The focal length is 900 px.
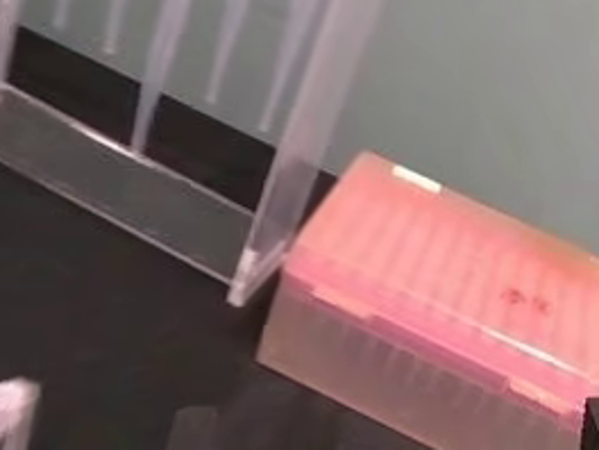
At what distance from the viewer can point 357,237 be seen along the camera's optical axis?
309mm

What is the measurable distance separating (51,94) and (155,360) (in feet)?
0.58

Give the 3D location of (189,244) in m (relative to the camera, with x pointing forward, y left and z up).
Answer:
(0.363, 0.044, -0.007)

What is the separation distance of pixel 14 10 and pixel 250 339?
0.524ft

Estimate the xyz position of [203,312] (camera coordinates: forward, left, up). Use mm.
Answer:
(334, 35, -31)

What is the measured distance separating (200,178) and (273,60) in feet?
1.27

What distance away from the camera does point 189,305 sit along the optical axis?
336mm

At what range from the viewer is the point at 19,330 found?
0.30 meters

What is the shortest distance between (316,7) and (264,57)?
0.48 m

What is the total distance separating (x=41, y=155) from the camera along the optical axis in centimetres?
37.7

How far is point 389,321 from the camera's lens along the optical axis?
0.967 ft

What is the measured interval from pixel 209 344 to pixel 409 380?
7.1cm

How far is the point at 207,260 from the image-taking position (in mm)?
358

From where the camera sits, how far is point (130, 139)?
0.41 metres

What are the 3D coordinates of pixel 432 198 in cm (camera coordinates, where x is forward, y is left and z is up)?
(34.9, -5.2, 1.1)

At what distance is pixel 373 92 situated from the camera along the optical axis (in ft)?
2.42

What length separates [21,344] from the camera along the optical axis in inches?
11.59

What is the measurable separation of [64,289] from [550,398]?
0.17m
